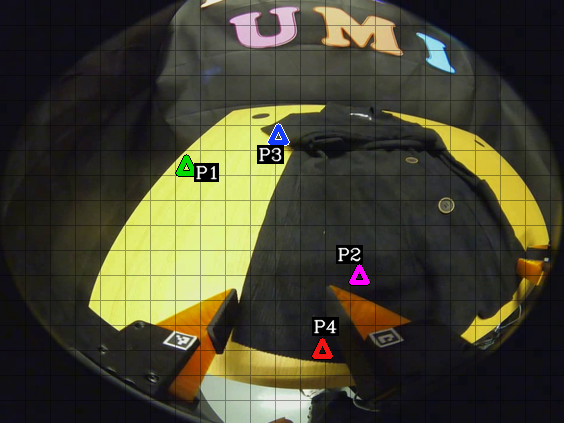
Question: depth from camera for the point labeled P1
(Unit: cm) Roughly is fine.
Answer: 31 cm

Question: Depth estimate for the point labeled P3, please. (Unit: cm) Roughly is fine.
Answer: 32 cm

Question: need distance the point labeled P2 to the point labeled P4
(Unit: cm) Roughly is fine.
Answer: 7 cm

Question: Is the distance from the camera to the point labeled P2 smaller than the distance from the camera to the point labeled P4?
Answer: no

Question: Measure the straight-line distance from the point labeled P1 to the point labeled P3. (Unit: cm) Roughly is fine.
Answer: 18 cm

